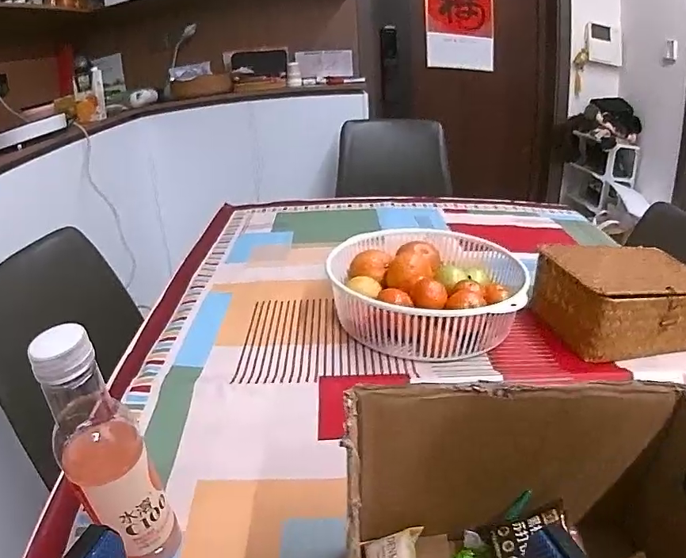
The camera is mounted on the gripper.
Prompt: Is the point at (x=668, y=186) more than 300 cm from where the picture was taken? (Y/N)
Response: N.

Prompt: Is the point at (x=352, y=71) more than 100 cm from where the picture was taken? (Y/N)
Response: Y.

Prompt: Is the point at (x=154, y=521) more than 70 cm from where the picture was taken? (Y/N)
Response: N.

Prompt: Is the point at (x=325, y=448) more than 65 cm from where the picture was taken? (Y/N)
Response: N.

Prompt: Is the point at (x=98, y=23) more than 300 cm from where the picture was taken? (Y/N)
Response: N.

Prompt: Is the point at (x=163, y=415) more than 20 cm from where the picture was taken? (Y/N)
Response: Y.

